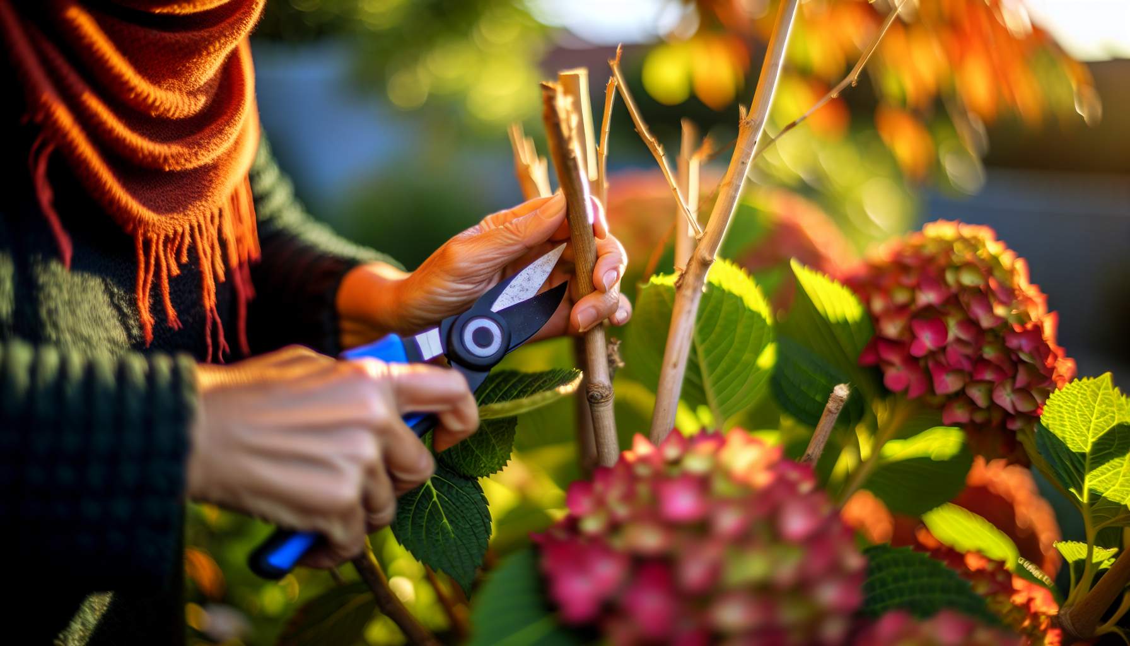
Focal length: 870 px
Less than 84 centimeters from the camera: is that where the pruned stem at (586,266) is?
Yes.

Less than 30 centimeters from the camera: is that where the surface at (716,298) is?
No.

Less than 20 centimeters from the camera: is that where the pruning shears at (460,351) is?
No.

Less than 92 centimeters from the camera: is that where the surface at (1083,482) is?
Yes.

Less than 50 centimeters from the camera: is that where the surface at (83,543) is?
Yes.

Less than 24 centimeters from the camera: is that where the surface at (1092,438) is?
No.

